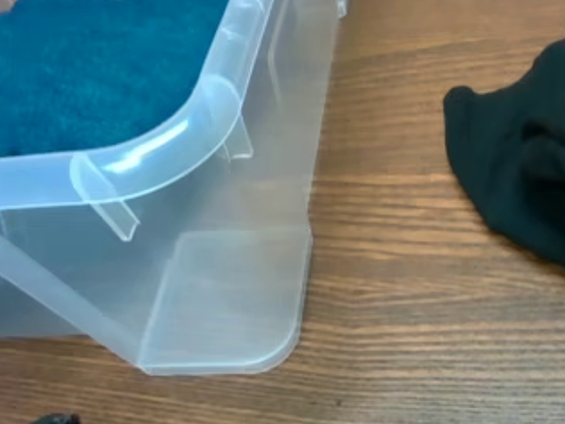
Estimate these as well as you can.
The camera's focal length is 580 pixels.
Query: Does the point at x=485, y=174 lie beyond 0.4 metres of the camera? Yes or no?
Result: no
